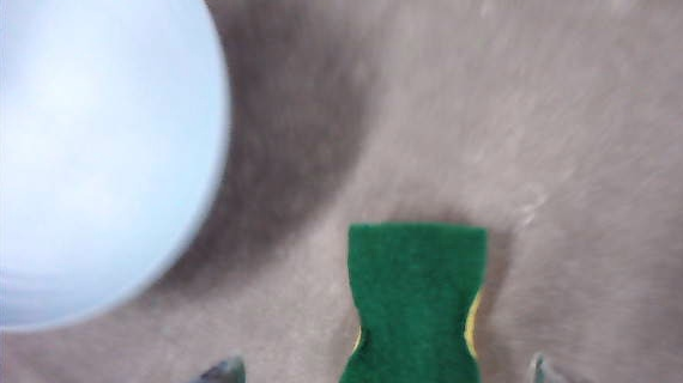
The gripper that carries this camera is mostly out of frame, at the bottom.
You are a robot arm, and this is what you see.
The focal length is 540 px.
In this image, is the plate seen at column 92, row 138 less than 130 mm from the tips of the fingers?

No

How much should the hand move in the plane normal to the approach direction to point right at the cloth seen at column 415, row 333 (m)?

Right 0.012 m / down 0.045 m

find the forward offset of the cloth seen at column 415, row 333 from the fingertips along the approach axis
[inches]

About 4.0 in

